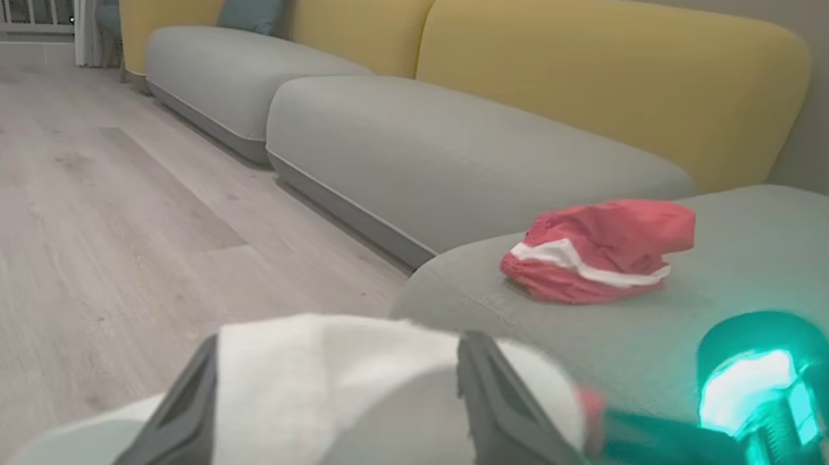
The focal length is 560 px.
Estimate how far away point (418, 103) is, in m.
1.493
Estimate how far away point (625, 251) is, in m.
0.607
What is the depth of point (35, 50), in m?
3.452
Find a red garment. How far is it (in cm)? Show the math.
Position in the image: (588, 260)
Opposite edges: (501, 268), (693, 237)
Span in the image = √((693 - 501)² + (268 - 237)²) = 194 px
Real span ≈ 20.0 cm
Depth = focal length · real span / span in the image = 560 · 20.0 / 194 = 57.7 cm
